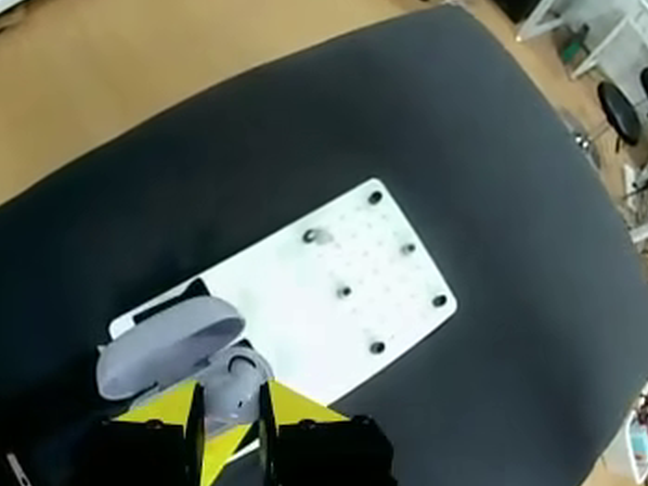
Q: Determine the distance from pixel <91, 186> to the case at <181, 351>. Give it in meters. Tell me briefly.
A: That's roughly 0.316 meters.
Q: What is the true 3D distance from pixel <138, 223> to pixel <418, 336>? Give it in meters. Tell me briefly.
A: Roughly 0.289 meters in a straight line.
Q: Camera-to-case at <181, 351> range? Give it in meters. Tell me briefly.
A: I'd say 0.102 meters.
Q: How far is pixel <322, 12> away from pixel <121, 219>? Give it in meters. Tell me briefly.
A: Close to 1.523 meters.
